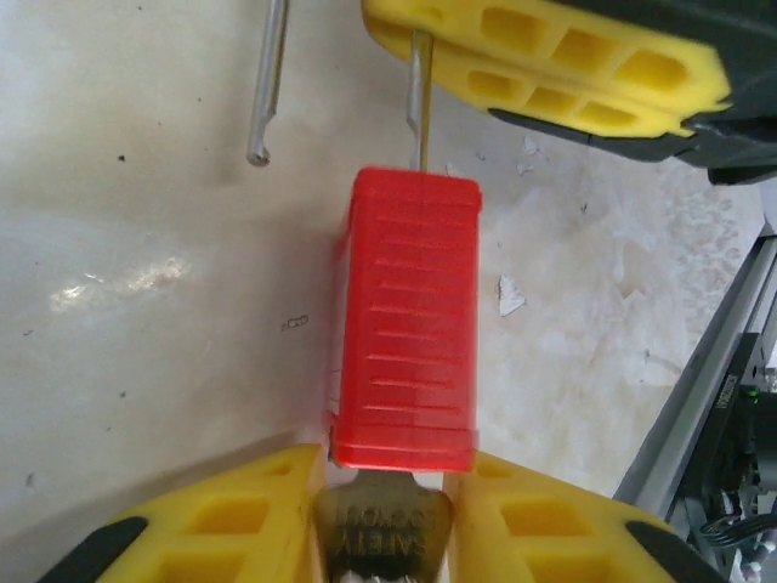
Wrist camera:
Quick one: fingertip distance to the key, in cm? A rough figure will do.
roughly 2 centimeters
